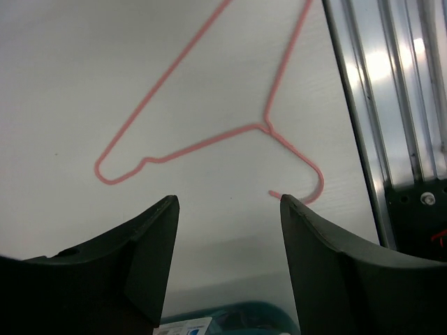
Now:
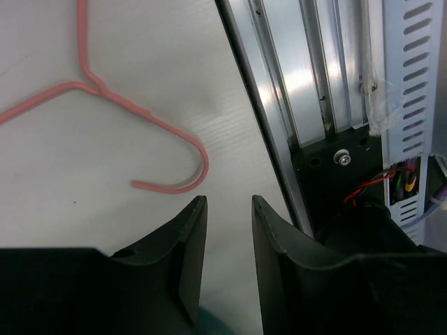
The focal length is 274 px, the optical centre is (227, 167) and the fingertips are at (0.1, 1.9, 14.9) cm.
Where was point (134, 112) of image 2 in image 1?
[284, 145]
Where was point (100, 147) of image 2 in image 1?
[259, 164]
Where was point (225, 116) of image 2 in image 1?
[340, 156]
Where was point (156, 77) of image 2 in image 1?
[302, 127]
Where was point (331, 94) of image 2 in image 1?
[419, 152]
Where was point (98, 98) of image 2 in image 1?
[267, 135]
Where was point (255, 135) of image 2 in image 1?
[359, 173]
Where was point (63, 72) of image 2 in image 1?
[253, 118]
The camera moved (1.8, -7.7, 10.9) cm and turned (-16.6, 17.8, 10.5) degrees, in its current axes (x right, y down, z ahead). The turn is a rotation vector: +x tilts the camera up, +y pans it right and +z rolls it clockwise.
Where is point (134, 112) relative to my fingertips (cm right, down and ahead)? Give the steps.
In image 1: (284, 145)
Lens distortion: small
Corrected for the turn = (284, 145) rotated by (16.6, -17.8, -10.5) degrees = (186, 59)
Shift in y = 59 - 112 = -53 px
Pixels from centre = 59 - 167 = -108 px
Depth = (focal length × move down - pixels from centre × move ahead) / shift = (274 × (-7.7) - (-108) × 10.9) / (-53) = (-2109.8 - (-1177.2)) / (-53) = -932.6 / (-53) = 17.6 cm
Right of the camera = (x - centre x) × depth / focal length = (134 - 227) × 17.6 / 274 = -6.0 cm
Down from the camera = (y - centre y) × depth / focal length = (112 - 167) × 17.6 / 274 = -3.5 cm
From the fingertips = (right, down, depth) - fingertips = (-6.0, -3.5, 17.6) - (0.1, 1.9, 14.9) = (-6.1, -5.4, 2.7) cm
Is that point where the fingertips would close? no
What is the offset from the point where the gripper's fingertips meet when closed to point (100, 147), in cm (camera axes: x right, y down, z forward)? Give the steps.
In image 1: (259, 164)
Lens distortion: small
Corrected for the turn = (259, 164) rotated by (16.6, -17.8, -10.5) degrees = (163, 83)
Shift in y = 83 - 147 = -64 px
Pixels from centre = 83 - 167 = -84 px
Depth = (focal length × move down - pixels from centre × move ahead) / shift = (274 × (-7.7) - (-84) × 10.9) / (-64) = (-2109.8 - (-915.6)) / (-64) = -1194.2 / (-64) = 18.7 cm
Right of the camera = (x - centre x) × depth / focal length = (100 - 227) × 18.7 / 274 = -8.7 cm
Down from the camera = (y - centre y) × depth / focal length = (147 - 167) × 18.7 / 274 = -1.4 cm
From the fingertips = (right, down, depth) - fingertips = (-8.7, -1.4, 18.7) - (0.1, 1.9, 14.9) = (-8.8, -3.3, 3.8) cm
Is that point where the fingertips would close? no
